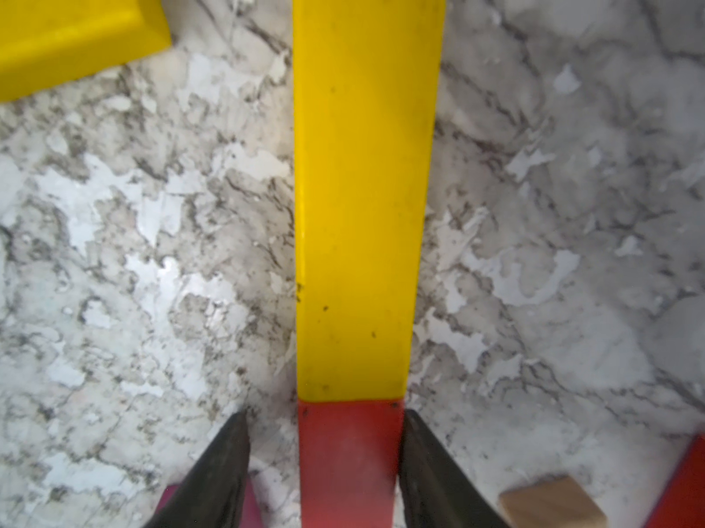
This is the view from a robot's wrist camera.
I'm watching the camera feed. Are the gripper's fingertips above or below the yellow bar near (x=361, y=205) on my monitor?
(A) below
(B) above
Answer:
(A) below
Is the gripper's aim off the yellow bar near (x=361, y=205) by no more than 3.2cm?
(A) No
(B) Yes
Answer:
(A) No
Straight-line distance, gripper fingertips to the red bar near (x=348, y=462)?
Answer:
1.4cm
